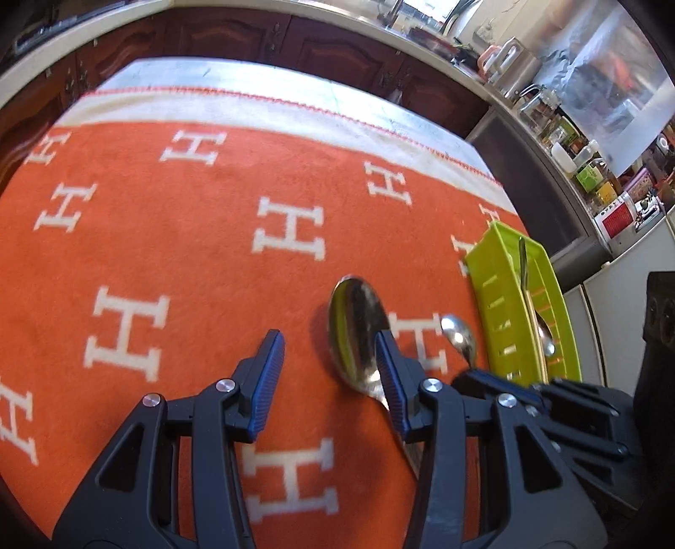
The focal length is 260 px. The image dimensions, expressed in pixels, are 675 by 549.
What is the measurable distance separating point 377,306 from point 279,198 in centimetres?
9.9

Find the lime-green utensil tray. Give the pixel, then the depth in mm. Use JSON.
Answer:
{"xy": [494, 270], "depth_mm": 183}

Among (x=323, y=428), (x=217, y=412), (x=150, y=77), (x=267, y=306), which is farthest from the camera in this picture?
(x=150, y=77)

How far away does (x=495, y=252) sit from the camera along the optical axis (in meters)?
0.18

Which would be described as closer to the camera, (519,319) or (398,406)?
(398,406)

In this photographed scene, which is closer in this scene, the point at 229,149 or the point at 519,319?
the point at 519,319

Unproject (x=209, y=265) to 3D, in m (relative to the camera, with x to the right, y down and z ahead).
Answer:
(-0.067, 0.000, 0.133)

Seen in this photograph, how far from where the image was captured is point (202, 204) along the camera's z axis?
0.491 feet

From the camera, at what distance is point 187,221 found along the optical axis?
14.0 cm

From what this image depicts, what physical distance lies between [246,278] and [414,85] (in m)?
0.86

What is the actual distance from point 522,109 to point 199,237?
112.2 centimetres

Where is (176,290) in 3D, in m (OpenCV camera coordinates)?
(-0.081, 0.013, 0.119)

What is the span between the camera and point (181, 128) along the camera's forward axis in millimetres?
176

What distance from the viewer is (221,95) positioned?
0.22 m

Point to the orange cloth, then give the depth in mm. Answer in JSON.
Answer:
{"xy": [169, 237], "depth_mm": 131}

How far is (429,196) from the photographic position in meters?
0.25

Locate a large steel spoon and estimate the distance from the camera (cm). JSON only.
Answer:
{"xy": [359, 325], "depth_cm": 12.4}

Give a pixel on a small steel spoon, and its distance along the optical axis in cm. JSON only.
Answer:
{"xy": [460, 338], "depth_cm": 12.4}

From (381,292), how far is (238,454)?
12.8 centimetres

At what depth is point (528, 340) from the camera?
0.14 metres

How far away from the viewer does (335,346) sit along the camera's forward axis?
0.12m
